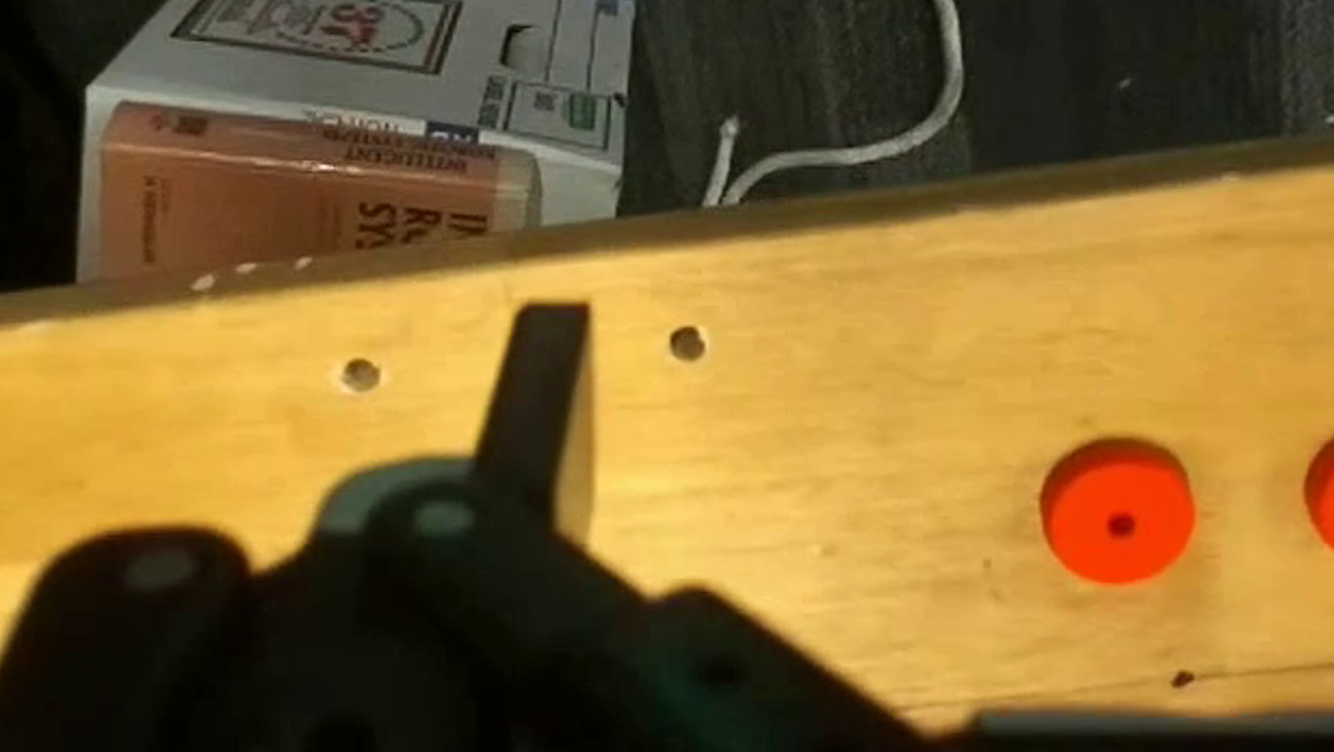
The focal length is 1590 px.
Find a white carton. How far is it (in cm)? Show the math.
Pixel: (291, 40)
Edge pixels: (85, 120), (629, 57)
Span in the image = sqrt((629 - 85)^2 + (120 - 57)^2) = 548 px
True span ≈ 38.9 cm
Distance from the camera = focal length * true span / span in the image = 1590 * 38.9 / 548 = 112.9 cm
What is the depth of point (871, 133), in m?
1.361
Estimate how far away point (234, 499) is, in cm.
40.6
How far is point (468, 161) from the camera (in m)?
1.009
